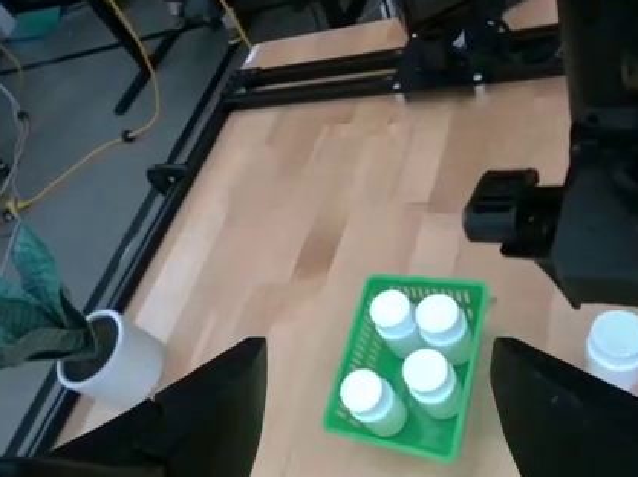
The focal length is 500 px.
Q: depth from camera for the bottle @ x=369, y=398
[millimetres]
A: Estimated at 396 mm.
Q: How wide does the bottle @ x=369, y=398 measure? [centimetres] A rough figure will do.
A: Around 4 cm across.
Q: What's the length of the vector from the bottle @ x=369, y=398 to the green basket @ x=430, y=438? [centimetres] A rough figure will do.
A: Just about 7 cm.
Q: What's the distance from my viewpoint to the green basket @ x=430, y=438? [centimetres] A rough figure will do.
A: That's 42 cm.
